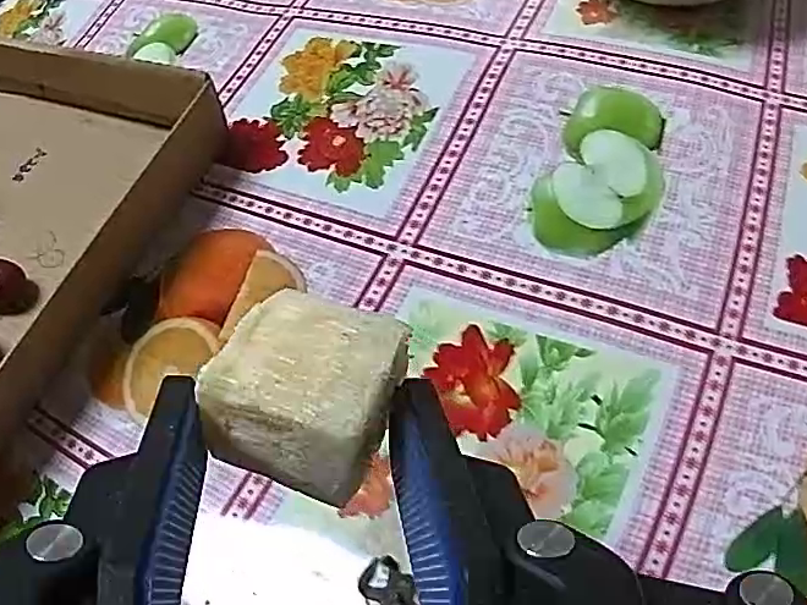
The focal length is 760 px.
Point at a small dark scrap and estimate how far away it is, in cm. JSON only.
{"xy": [382, 579], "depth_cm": 20.0}
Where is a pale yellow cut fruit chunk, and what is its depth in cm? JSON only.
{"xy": [302, 403], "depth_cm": 11.0}
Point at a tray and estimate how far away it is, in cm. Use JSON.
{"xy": [77, 81], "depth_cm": 37.4}
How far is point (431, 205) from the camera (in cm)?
29.1
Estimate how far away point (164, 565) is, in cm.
8.3
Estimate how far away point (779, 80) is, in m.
0.275
